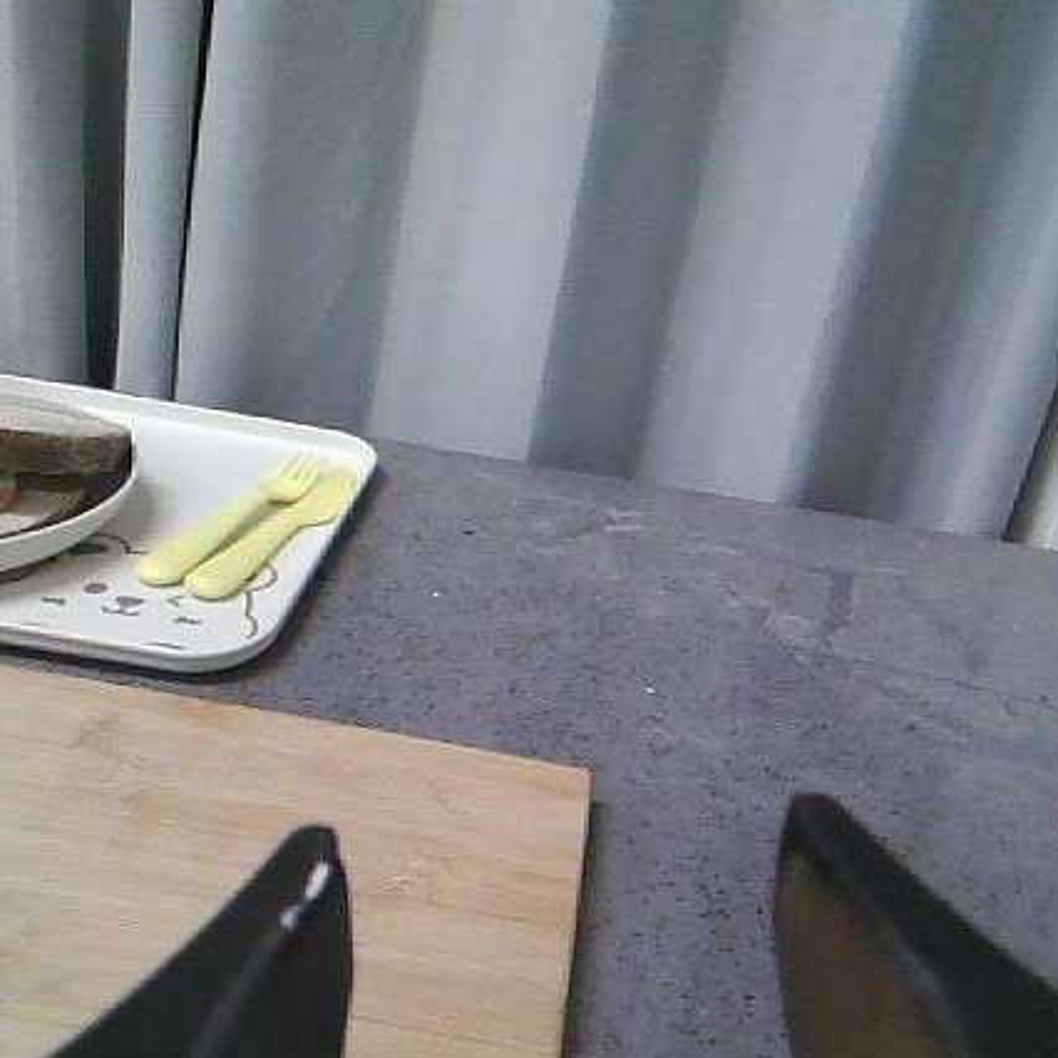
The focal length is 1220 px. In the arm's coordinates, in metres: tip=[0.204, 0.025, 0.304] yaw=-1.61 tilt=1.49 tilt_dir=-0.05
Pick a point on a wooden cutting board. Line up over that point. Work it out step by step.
Wooden cutting board: pixel (137, 870)
Where the gripper would land: below the image
Gap right in the image ≈ -0.111 m
Gap up in the image ≈ 0.203 m
Image right, in the arm's axes = (cos(yaw), sin(yaw)) = (cos(-1.61), sin(-1.61)) = (-0.039, -0.999)
Image up, in the arm's axes = (-sin(yaw), cos(yaw)) = (0.999, -0.039)
Move = gap right × image right + gap up × image up = -0.111 × (-0.039, -0.999) + 0.203 × (0.999, -0.039) = (0.207, 0.103) m
Target = tip + move = (0.204, 0.025) + (0.207, 0.103) = (0.411, 0.128) m
Distance to move = √(0.207² + 0.103²) = 0.231 m
Already lined up (within 0.02 m)? 0.231 ≥ 0.02, so no
